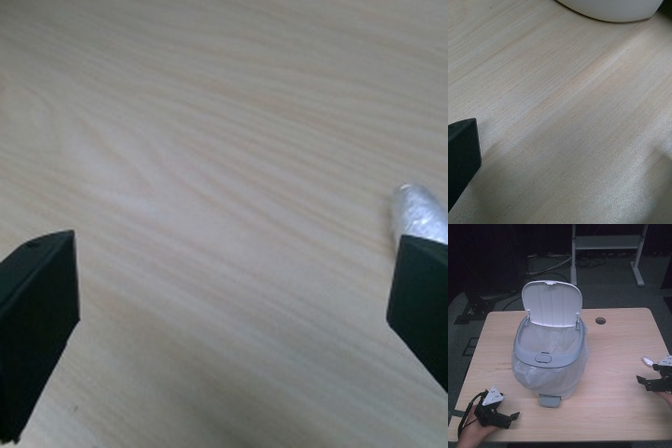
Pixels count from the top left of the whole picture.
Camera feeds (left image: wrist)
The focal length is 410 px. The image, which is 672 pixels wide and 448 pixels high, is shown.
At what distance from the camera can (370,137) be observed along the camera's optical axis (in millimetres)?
221

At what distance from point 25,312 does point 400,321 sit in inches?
3.21

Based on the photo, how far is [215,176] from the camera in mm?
200

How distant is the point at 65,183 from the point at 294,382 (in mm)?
135

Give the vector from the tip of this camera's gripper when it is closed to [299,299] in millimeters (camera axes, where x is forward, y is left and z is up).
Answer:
(56, -30, -22)

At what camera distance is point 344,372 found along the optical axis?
15.4 cm

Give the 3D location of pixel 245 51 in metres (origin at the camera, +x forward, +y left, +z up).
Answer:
(0.254, -0.013, 0.108)

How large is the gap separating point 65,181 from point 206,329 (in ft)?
0.325

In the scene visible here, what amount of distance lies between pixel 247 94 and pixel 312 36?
0.237ft

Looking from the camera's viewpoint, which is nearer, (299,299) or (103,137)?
(299,299)

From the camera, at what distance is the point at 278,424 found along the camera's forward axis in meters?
0.143

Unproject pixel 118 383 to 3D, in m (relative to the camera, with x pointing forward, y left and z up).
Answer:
(0.146, 0.039, -0.059)

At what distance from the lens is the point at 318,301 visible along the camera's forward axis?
0.553ft

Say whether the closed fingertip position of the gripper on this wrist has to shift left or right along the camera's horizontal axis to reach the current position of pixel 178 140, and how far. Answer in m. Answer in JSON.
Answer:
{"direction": "left", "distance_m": 0.024}

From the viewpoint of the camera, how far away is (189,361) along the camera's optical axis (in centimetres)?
15.2

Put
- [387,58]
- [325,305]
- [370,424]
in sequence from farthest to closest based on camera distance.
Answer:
1. [387,58]
2. [325,305]
3. [370,424]

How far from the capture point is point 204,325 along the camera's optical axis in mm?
160

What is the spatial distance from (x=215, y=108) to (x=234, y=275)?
10.1cm

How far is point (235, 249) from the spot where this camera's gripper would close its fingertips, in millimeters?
67

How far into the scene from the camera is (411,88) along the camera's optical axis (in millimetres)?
243

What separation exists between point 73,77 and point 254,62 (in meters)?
0.109

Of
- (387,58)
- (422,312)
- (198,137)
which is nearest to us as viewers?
(422,312)

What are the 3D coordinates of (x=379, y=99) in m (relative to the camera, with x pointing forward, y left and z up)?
(0.237, -0.088, 0.070)

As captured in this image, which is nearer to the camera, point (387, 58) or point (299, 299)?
point (299, 299)

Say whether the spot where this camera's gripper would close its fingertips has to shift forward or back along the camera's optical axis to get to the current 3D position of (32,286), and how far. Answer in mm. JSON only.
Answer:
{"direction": "back", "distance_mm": 41}

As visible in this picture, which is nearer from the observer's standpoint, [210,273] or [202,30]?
[210,273]

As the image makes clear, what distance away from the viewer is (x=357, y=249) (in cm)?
18.3
